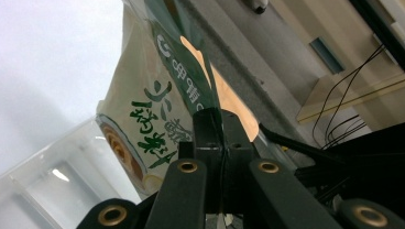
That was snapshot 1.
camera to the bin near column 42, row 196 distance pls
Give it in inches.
9.2 inches from the camera.
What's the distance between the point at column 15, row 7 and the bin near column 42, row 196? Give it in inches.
~9.3 inches
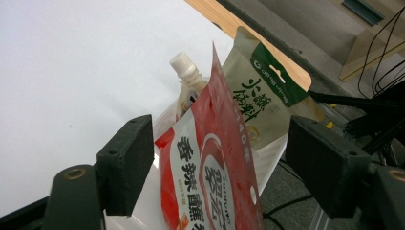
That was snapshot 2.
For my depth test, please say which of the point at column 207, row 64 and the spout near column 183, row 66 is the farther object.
I think the point at column 207, row 64.
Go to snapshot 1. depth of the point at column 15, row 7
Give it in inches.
I'd estimate 11.3 inches.
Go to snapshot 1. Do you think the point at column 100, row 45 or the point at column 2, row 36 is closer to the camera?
The point at column 2, row 36.
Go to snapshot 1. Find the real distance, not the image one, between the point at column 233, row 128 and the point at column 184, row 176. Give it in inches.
approx 1.3 inches
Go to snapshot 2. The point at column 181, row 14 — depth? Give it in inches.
It's roughly 16.5 inches from the lens.
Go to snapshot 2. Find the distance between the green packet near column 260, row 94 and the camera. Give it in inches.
10.3 inches or so.
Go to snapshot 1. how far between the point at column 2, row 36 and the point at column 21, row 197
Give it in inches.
Roughly 7.4 inches in a straight line.
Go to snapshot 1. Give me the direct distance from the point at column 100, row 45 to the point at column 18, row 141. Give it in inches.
Straight line: 6.4 inches.
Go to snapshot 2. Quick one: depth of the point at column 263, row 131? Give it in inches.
I'd say 11.0 inches.
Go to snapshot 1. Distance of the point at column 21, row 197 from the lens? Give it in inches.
Its depth is about 8.9 inches.
